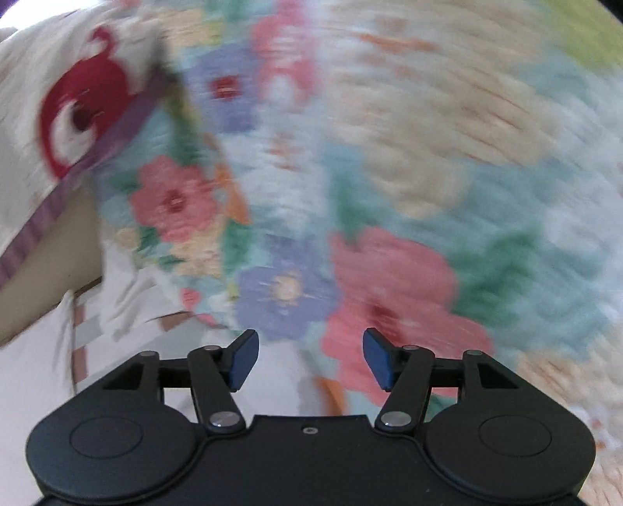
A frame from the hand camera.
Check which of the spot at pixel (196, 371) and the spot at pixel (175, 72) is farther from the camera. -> the spot at pixel (175, 72)
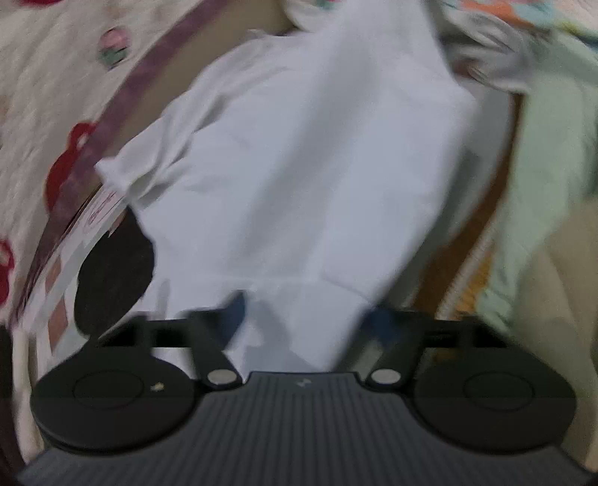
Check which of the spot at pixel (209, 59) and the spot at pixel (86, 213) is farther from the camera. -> the spot at pixel (209, 59)
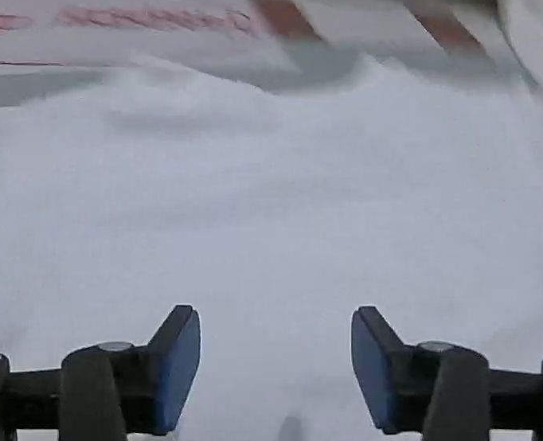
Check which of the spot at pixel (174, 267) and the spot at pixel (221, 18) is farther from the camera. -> the spot at pixel (221, 18)
